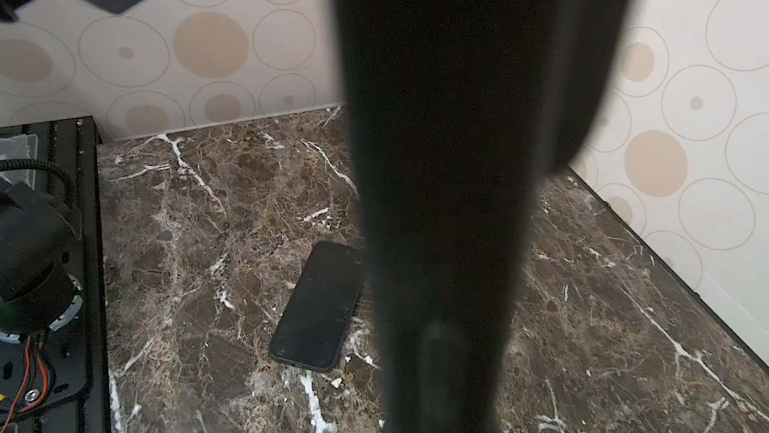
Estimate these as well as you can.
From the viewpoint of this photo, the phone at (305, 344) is 44 centimetres away.
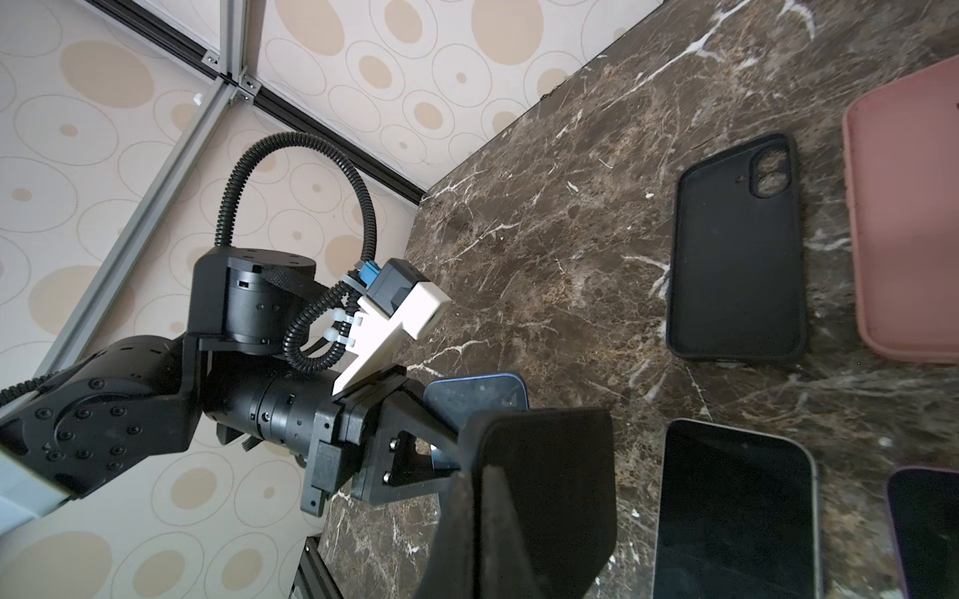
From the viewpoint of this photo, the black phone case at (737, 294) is 22 centimetres away.
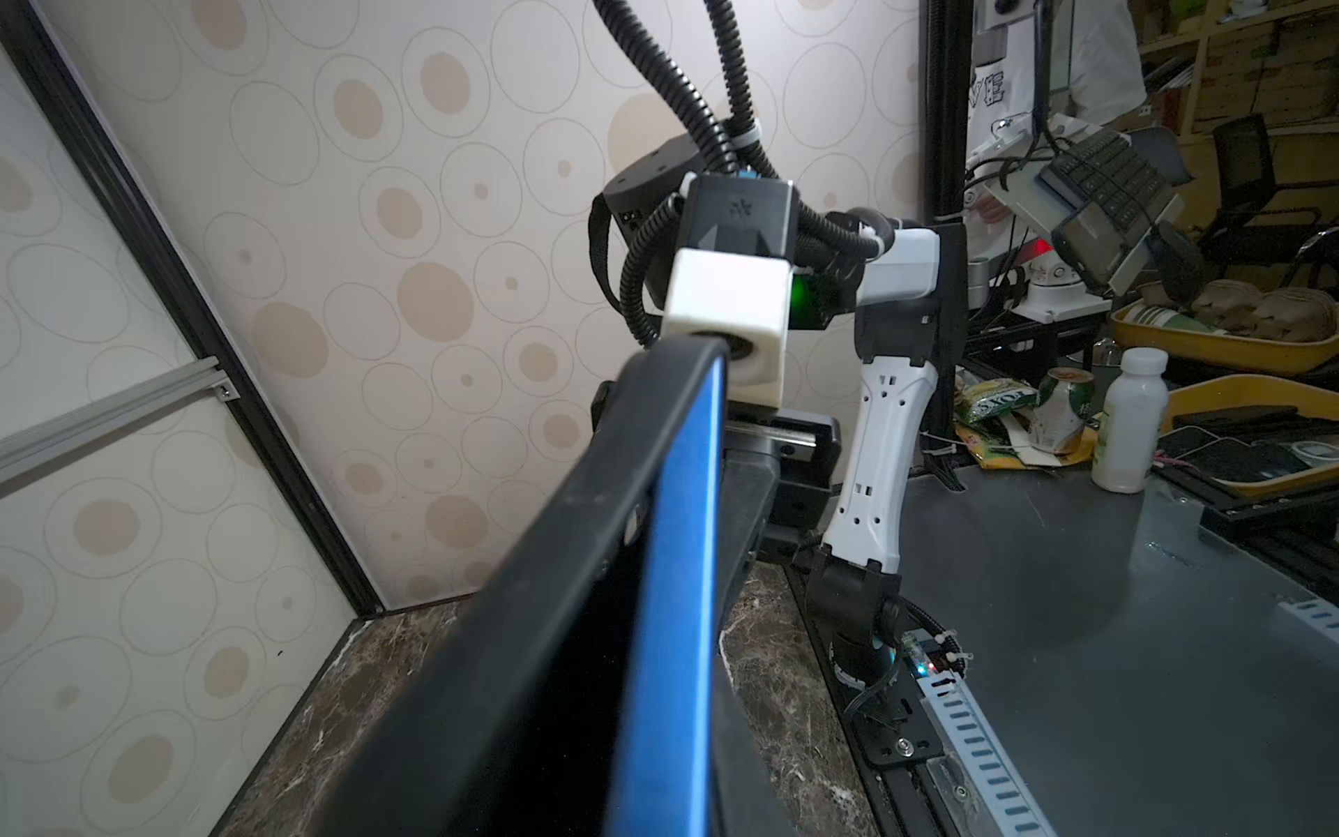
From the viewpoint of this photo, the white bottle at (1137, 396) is 59 centimetres away.
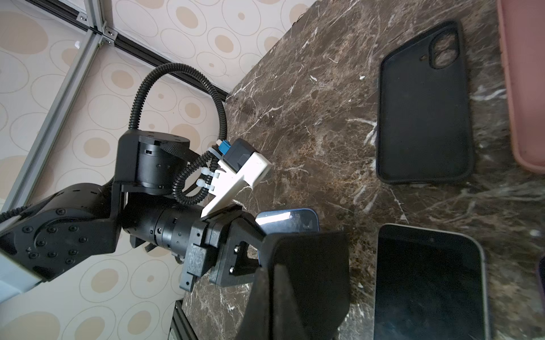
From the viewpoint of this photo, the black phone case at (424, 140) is 18 centimetres away.
